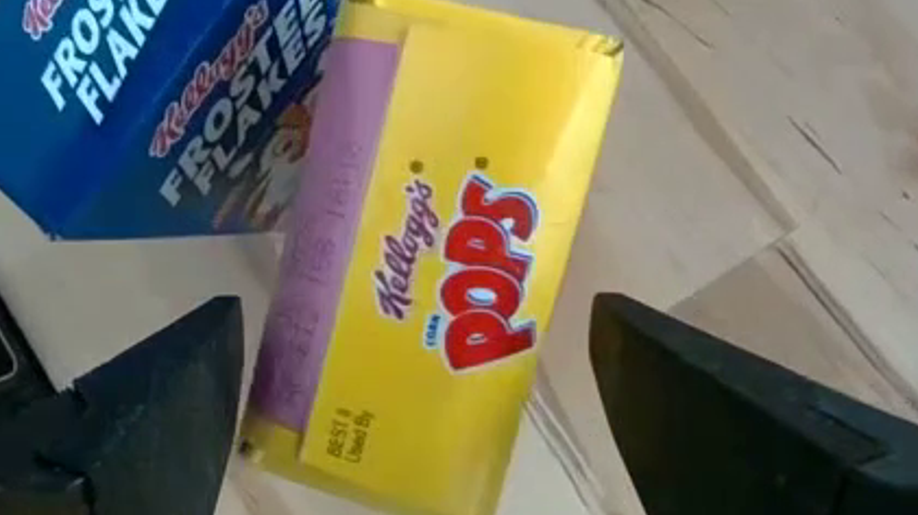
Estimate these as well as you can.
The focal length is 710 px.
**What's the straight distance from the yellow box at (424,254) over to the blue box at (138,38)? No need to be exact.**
5cm or so.

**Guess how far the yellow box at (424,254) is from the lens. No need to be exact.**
About 9cm.

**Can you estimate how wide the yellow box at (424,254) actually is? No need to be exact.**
Close to 4cm.

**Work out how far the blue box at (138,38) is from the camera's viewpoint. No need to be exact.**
Approximately 10cm.

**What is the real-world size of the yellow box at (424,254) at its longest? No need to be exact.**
7cm or so.

